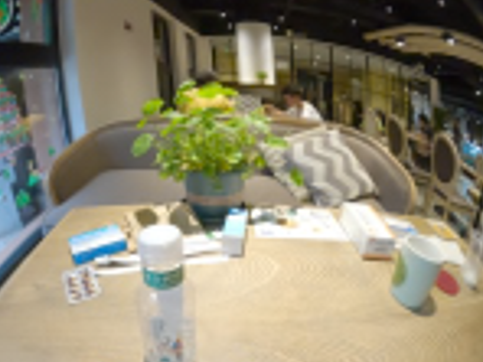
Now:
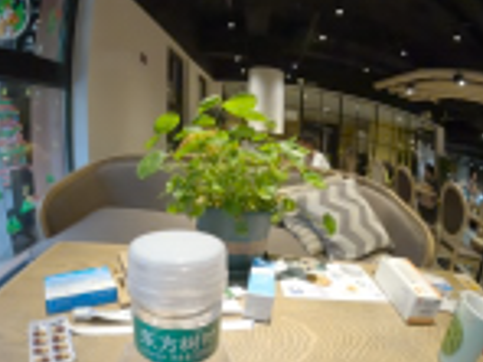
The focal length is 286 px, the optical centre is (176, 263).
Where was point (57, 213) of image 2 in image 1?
[62, 182]
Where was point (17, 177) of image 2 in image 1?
[21, 155]
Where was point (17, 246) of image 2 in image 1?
[25, 217]
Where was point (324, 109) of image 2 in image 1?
[315, 59]
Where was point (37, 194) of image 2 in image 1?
[41, 167]
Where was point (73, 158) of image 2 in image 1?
[71, 129]
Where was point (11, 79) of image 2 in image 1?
[4, 68]
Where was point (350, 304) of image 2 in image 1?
[312, 242]
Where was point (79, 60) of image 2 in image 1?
[66, 38]
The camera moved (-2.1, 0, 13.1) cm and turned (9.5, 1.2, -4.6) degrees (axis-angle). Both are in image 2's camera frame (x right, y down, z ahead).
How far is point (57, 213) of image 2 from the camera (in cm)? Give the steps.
Same point in image 1: (62, 182)
Lens distortion: too large to triangulate
Estimated depth ≈ 117.7 cm
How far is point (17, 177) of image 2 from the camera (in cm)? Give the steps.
Same point in image 1: (21, 155)
Lens distortion: too large to triangulate
Estimated depth ≈ 119.1 cm
